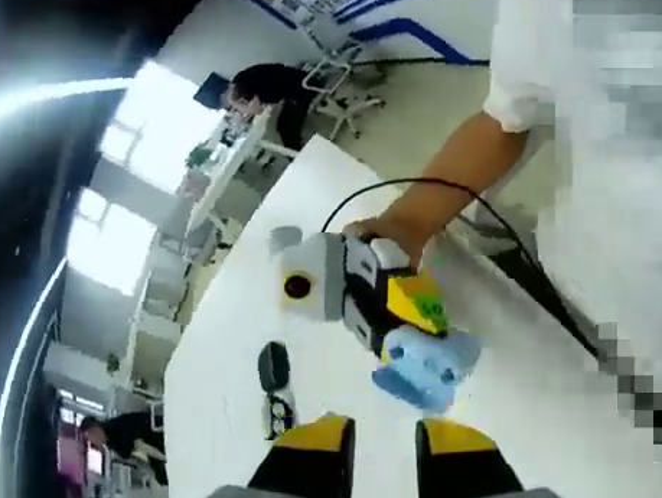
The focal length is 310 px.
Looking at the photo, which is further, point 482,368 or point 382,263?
point 482,368

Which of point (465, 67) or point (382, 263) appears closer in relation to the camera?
point (382, 263)

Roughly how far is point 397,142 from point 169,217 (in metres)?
3.943

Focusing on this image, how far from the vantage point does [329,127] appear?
289.2 centimetres

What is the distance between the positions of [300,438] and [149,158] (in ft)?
16.363

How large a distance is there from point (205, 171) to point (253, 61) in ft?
6.919

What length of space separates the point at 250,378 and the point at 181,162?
447.4cm

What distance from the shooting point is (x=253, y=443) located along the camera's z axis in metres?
0.481

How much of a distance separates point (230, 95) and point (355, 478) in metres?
2.385

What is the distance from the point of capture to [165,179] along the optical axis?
417.8cm

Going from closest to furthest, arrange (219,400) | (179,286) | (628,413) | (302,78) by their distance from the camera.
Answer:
(628,413)
(219,400)
(302,78)
(179,286)

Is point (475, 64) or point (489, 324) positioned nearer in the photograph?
point (489, 324)

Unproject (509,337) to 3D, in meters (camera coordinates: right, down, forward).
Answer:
(0.170, 0.084, 0.246)

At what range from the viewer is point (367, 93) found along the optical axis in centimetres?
267.9

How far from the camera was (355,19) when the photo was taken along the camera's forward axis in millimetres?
2209

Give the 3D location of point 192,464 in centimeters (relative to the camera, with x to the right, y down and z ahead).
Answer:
(-44.6, 60.7, 66.6)

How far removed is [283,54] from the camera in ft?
12.314

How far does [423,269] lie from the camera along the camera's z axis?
36.6cm

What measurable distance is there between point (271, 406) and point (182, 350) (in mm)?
839

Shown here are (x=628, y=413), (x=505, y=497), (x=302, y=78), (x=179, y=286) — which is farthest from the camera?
(x=179, y=286)

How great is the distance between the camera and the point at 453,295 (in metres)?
0.317

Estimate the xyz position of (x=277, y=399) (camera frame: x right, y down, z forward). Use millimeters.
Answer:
(-96, 242, 454)

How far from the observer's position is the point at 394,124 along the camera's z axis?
207.7cm
